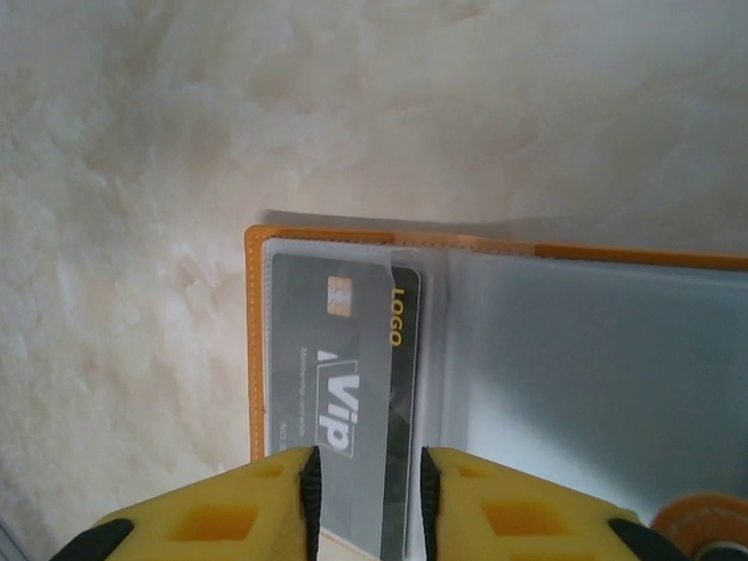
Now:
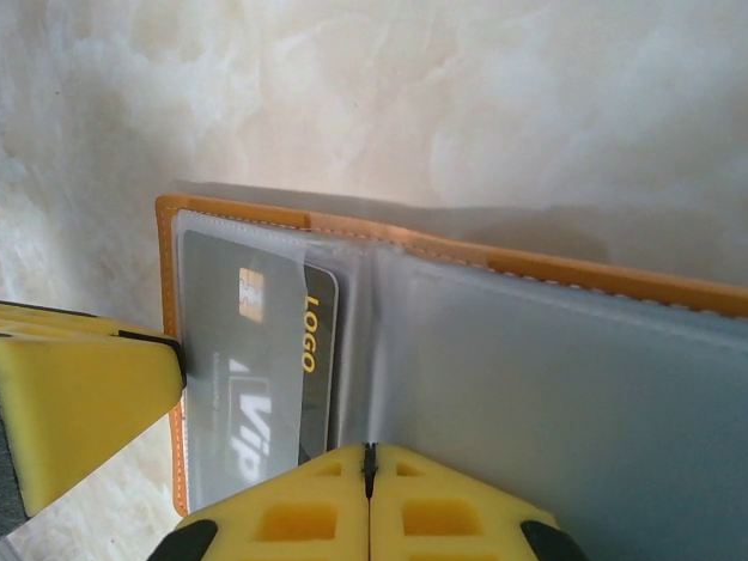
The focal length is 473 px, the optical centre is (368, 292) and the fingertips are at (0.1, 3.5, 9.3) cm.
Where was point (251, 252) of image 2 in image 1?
[340, 264]
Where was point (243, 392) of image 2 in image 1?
[331, 376]
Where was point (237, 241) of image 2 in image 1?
[326, 257]
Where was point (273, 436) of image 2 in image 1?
[361, 405]
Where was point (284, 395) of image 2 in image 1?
[372, 370]
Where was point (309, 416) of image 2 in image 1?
[397, 383]
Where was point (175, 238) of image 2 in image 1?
[264, 260]
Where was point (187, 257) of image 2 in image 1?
[275, 275]
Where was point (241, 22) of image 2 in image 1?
[356, 93]
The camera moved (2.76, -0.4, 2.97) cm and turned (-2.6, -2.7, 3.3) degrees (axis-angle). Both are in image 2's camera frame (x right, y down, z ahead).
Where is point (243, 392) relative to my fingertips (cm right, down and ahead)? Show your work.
In image 1: (331, 376)
Lens distortion: small
Without the rotation = (331, 376) rotated by (2.6, 2.7, -3.3) degrees = (358, 355)
Disparity in x = 358 - 243 = 115 px
Pixels from centre = 358 - 368 = -10 px
Depth = (focal length × move right - pixels from centre × move ahead) / disparity = (473 × 2.76 - (-10) × 2.97) / 115 = (1305.48 - (-29.7)) / 115 = 1335.18 / 115 = 11.6 cm
Right of the camera = (x - centre x) × depth / focal length = (243 - 368) × 11.6 / 473 = -3.1 cm
Down from the camera = (y - centre y) × depth / focal length = (392 - 292) × 11.6 / 473 = 2.5 cm
Offset = (right, down, depth) - fingertips = (-3.1, 2.5, 11.6) - (0.1, 3.5, 9.3) = (-3.2, -1.0, 2.3) cm
Between the fingers? no
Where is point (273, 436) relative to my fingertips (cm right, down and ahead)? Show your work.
In image 1: (361, 405)
Lens distortion: small
Without the rotation = (361, 405) rotated by (2.6, 2.7, -3.3) degrees = (389, 382)
Disparity in x = 389 - 273 = 116 px
Pixels from centre = 389 - 368 = 21 px
Depth = (focal length × move right - pixels from centre × move ahead) / disparity = (473 × 2.76 - 21 × 2.97) / 116 = (1305.48 - 62.37) / 116 = 1243.11 / 116 = 10.7 cm
Right of the camera = (x - centre x) × depth / focal length = (273 - 368) × 10.7 / 473 = -2.1 cm
Down from the camera = (y - centre y) × depth / focal length = (436 - 292) × 10.7 / 473 = 3.3 cm
Offset = (right, down, depth) - fingertips = (-2.1, 3.3, 10.7) - (0.1, 3.5, 9.3) = (-2.2, -0.2, 1.4) cm
Between the fingers? maybe
